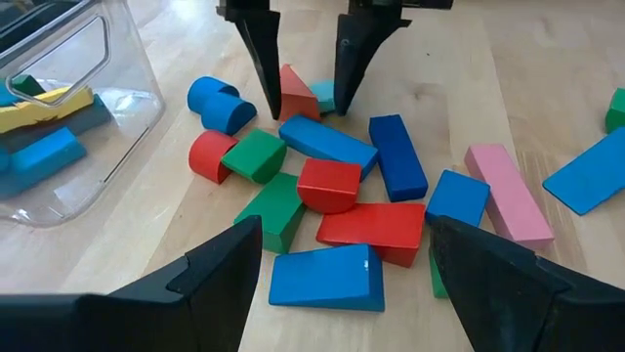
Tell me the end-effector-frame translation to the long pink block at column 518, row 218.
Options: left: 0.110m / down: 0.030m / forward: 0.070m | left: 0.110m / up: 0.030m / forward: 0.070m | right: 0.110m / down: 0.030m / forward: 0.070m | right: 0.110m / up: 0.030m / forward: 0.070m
right: 0.110m / down: 0.030m / forward: 0.070m
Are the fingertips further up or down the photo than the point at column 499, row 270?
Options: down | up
up
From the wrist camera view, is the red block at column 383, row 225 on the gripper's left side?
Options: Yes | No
No
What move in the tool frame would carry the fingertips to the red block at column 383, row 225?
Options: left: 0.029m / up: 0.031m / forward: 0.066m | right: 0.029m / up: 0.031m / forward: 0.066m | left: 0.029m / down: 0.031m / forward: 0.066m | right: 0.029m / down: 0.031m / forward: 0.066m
right: 0.029m / down: 0.031m / forward: 0.066m
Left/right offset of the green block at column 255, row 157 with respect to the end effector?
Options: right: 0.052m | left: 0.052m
left: 0.052m
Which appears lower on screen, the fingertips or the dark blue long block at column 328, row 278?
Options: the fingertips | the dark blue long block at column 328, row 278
the dark blue long block at column 328, row 278
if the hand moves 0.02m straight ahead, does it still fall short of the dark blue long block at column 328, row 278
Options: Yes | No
Yes
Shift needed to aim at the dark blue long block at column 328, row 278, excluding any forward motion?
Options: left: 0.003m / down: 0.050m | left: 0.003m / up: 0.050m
left: 0.003m / down: 0.050m
